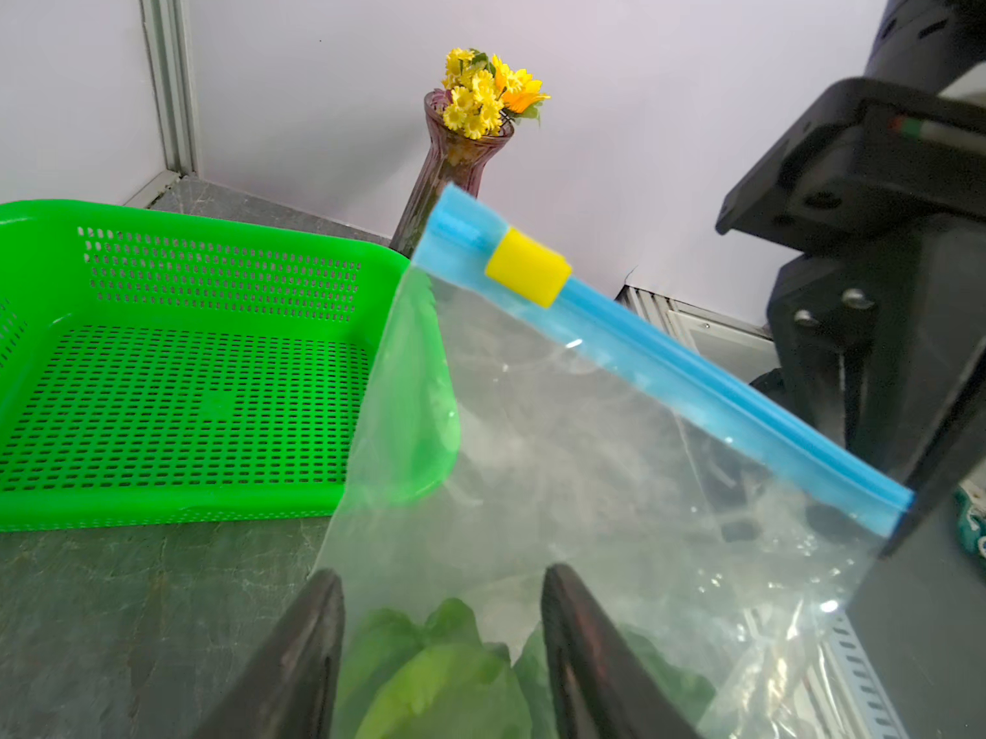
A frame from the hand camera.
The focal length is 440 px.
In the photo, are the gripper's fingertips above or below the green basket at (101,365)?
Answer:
Below.
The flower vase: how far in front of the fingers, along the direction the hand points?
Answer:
419 mm.
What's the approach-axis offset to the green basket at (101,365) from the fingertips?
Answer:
274 mm.
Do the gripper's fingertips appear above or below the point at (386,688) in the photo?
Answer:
Above.
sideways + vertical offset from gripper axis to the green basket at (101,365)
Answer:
Left 297 mm, then down 101 mm.
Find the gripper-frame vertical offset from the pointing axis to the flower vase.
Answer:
Up 44 mm.
